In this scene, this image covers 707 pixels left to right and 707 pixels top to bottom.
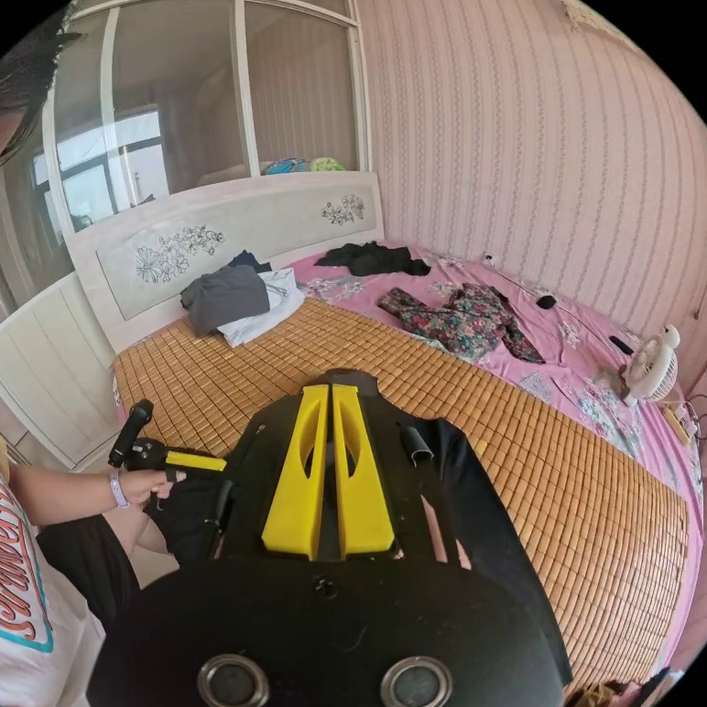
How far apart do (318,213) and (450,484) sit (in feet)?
5.365

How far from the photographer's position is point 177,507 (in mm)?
395

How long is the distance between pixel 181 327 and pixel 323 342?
700 mm

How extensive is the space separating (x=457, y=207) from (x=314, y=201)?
98.2 centimetres

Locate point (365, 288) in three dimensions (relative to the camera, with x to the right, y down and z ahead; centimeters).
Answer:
(6.5, -32.9, 128.6)

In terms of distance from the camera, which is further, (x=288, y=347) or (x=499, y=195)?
(x=499, y=195)

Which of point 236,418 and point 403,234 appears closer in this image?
point 236,418

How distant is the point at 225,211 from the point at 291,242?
1.467ft

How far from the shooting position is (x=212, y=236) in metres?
1.107

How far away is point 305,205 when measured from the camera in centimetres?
145.6

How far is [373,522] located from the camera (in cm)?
5.8

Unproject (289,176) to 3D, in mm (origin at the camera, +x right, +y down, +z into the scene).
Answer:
(-340, -1056, 1309)

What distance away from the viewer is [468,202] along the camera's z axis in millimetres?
1556

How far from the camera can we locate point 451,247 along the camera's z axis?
1.820 meters

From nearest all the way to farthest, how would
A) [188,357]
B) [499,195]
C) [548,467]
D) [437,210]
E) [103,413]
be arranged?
[548,467]
[188,357]
[103,413]
[499,195]
[437,210]

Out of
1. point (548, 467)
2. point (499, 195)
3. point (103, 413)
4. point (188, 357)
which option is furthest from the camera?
point (499, 195)

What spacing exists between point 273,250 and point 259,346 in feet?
2.567

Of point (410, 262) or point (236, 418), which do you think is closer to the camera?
point (236, 418)

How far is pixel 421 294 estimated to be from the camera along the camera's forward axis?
4.023ft

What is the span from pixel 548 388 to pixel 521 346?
218mm

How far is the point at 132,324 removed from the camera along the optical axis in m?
0.916

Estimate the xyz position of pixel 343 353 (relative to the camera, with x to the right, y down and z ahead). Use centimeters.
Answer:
(-3.1, 0.1, 84.3)

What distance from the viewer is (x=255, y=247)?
4.268ft
